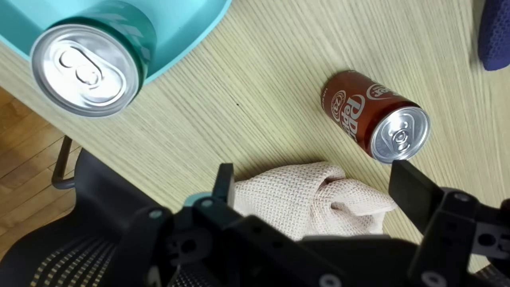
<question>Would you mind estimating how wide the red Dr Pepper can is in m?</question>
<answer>0.055 m</answer>
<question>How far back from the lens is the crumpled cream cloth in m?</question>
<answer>0.340 m</answer>
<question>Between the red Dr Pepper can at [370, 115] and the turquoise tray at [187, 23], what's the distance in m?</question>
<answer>0.180 m</answer>
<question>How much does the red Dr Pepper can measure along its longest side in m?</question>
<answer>0.115 m</answer>
